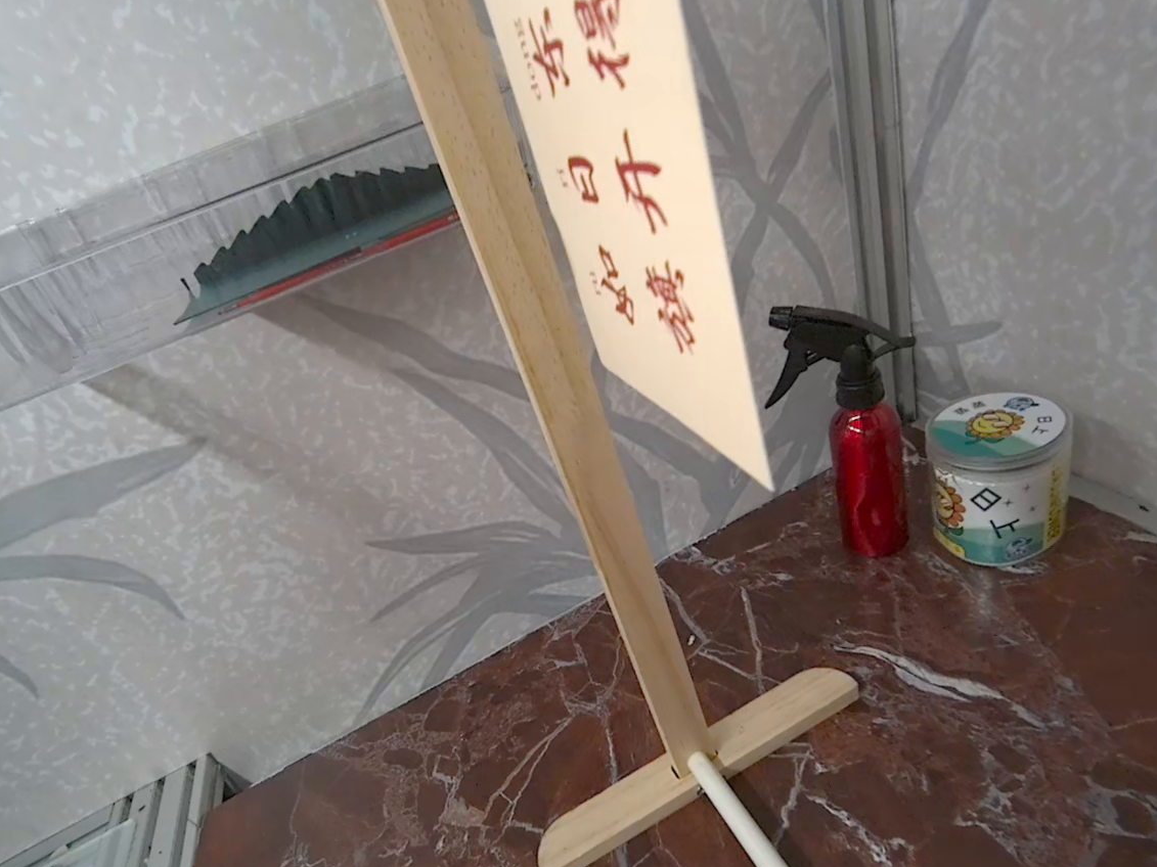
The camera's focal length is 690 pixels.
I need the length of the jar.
11.3 cm

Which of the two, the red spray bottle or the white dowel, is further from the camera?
the red spray bottle

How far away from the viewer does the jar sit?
45.2 cm

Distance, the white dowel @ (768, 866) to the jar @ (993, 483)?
27.7 cm

